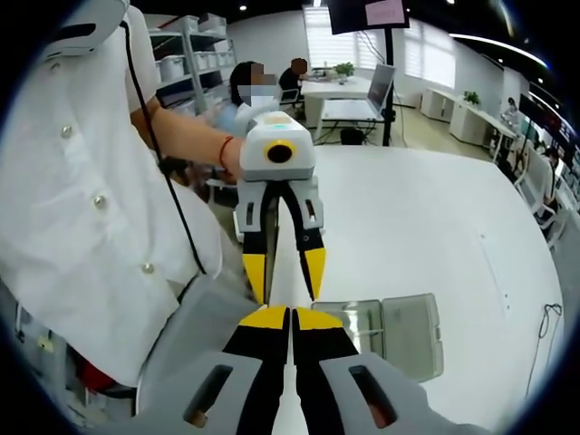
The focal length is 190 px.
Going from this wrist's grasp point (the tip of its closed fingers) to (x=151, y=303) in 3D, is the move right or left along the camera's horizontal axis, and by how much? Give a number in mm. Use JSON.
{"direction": "left", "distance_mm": 152}

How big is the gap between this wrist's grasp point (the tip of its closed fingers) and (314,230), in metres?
0.09

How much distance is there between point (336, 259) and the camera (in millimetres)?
387

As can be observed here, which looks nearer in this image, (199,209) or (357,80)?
(199,209)

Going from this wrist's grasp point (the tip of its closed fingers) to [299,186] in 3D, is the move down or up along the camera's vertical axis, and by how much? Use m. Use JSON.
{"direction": "up", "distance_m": 0.101}

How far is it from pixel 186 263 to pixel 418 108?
545.2cm

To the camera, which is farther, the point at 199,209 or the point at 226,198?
the point at 226,198

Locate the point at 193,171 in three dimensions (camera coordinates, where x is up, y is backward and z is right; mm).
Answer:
(285, -964, -550)

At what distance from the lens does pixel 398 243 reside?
388 millimetres

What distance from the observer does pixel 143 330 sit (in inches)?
5.49

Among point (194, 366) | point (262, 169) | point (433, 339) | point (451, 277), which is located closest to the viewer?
point (194, 366)

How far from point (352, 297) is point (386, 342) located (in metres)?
0.11

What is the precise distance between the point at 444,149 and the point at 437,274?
2928 millimetres

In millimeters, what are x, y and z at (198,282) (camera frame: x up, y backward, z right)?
(-82, -229, -125)

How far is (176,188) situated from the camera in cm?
25.3

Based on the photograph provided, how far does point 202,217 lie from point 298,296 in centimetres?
22.3

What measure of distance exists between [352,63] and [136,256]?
4.98 metres

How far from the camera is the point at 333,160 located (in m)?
0.64

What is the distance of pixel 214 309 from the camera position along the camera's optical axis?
0.25m

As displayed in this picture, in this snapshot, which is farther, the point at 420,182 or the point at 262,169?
the point at 420,182

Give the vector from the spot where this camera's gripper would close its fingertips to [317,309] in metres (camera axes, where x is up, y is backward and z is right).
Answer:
(-0.080, -0.162, 0.040)

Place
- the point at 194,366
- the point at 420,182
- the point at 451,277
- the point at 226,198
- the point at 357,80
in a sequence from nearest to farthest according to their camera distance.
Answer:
the point at 194,366, the point at 451,277, the point at 420,182, the point at 226,198, the point at 357,80

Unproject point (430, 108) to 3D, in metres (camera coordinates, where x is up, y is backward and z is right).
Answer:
(2.557, -2.878, 3.132)

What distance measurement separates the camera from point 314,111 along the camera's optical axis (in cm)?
240.3

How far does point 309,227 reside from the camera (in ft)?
0.62

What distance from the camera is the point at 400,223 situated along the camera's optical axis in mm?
425

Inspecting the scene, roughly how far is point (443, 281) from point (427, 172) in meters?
0.43
